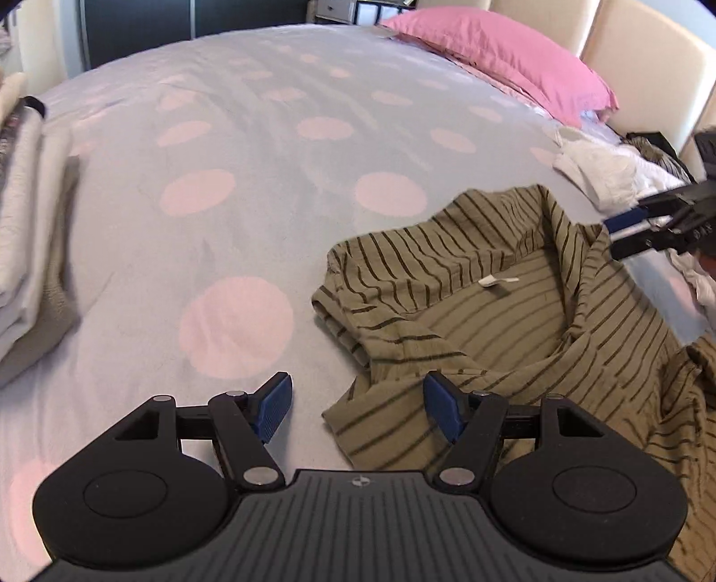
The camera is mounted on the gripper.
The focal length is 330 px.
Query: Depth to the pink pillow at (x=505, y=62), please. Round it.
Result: 68 cm
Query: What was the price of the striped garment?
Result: The photo cannot show its price.
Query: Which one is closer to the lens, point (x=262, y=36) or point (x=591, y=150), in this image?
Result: Point (x=591, y=150)
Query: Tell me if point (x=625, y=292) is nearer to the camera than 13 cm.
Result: No
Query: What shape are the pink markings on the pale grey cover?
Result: Round spots
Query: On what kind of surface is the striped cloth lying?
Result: A bed with a spotted cover
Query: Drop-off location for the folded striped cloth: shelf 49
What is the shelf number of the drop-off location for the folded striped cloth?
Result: The drop-off location is shelf 49.
